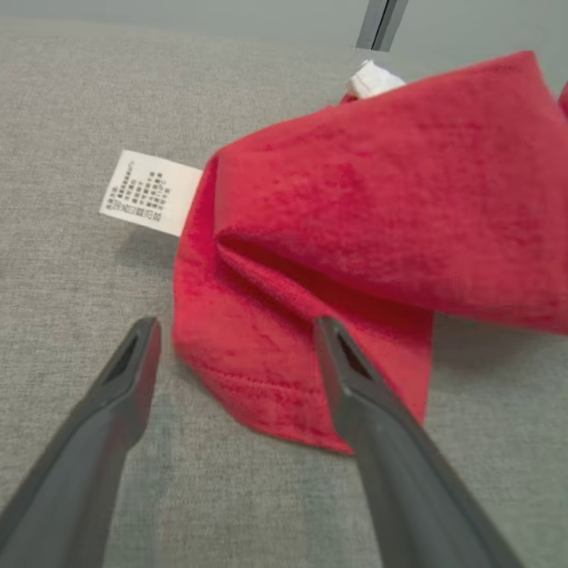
What's nearer the camera in this picture, the garment @ x=462, y=198 or the small paper tag @ x=154, y=184?
1) the small paper tag
2) the garment
Answer: 2) the garment
I'm curious how wide the small paper tag @ x=154, y=184 is.
1) 3 cm
2) 2 cm
Answer: 1) 3 cm
